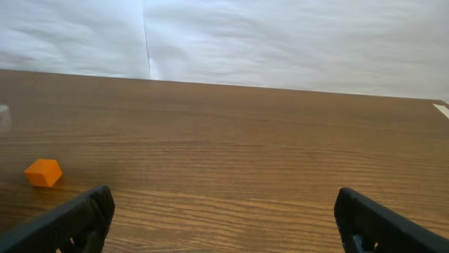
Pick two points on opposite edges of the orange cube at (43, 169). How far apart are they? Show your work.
Actual size: about 3.7 cm
Edges: (43, 159), (43, 186)
Apparent size = 186 - 159 = 27 px
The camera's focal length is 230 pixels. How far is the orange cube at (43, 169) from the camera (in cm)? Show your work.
Distance from the camera = focal length * actual size / apparent size = 230 * 3.7 / 27 = 31.5 cm
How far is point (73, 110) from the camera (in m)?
0.485
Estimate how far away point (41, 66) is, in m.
0.647
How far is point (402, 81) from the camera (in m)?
0.614
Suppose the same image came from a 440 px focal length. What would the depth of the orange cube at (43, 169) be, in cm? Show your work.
Distance from the camera = focal length * actual size / apparent size = 440 * 3.7 / 27 = 60.3 cm
